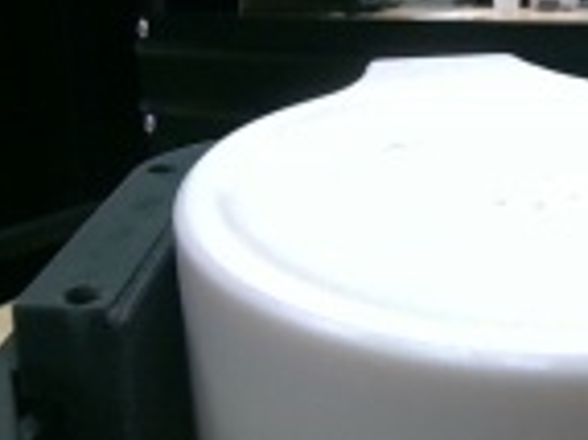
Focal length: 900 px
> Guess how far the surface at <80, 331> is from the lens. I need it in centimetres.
About 7.8 cm.
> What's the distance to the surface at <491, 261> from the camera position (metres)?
About 0.067 m.
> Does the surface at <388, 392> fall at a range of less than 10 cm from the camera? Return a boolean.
True
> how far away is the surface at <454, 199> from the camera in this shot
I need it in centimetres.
About 7.8 cm.
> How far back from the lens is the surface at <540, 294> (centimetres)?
About 6.3 cm.
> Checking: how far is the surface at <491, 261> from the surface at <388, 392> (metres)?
About 0.013 m.
